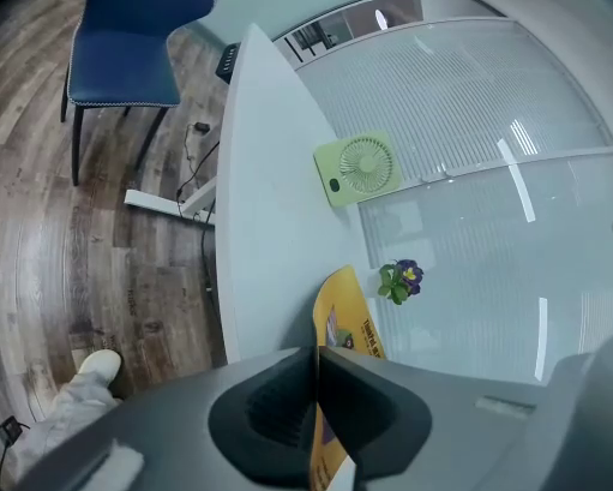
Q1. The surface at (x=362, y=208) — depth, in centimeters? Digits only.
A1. 70.9

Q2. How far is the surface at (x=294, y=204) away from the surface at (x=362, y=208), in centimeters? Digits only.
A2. 53.7

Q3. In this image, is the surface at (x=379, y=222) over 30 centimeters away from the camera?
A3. yes

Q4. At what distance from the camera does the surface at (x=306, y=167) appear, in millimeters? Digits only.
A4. 306

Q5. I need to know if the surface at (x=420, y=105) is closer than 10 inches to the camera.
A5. no

